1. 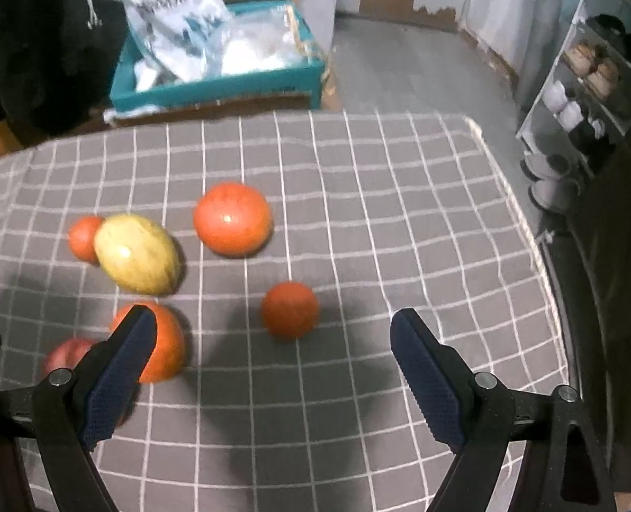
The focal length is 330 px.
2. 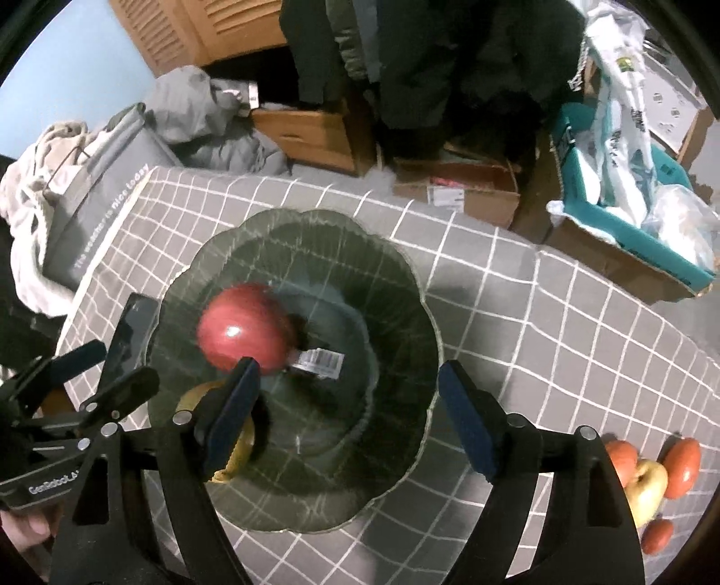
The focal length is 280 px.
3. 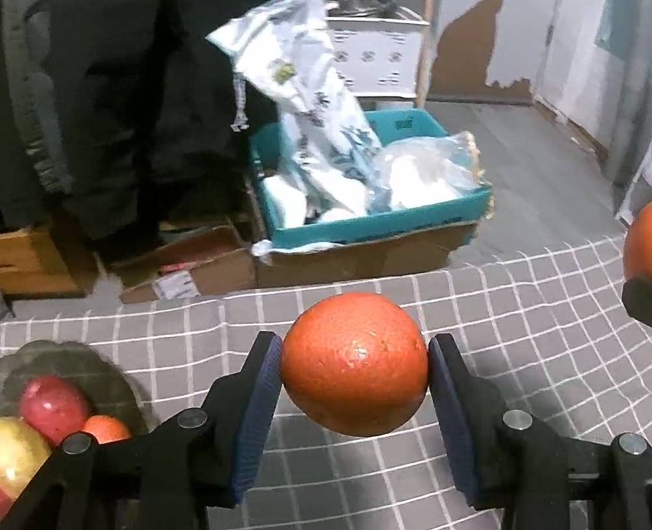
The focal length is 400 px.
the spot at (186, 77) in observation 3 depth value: 53.5 centimetres
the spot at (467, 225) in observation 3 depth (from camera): 62.7 centimetres
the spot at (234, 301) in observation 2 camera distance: 18.2 centimetres
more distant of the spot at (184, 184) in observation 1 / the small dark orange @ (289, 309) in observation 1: the spot at (184, 184) in observation 1
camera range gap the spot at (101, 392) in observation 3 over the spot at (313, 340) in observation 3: 23.4 centimetres
